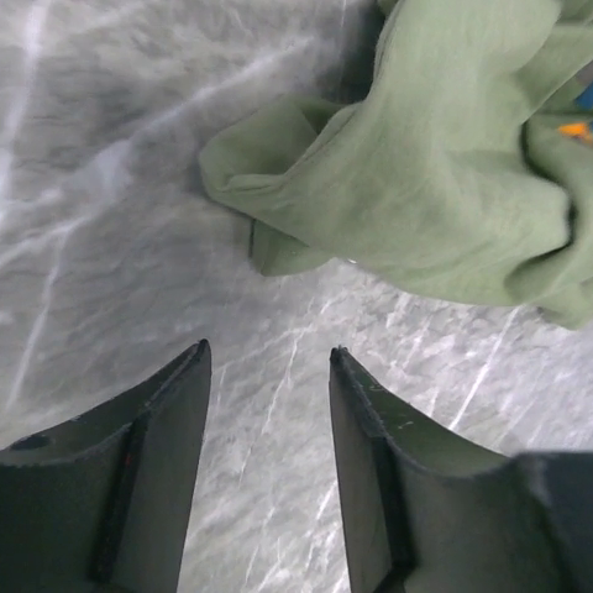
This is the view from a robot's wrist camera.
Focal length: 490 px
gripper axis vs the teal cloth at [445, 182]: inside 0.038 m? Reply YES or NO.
NO
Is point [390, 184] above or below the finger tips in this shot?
In the shot, point [390, 184] is above the finger tips.
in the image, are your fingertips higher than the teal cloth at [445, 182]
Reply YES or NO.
NO.
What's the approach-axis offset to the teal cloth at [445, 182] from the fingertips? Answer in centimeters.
3.9 cm from the fingertips.
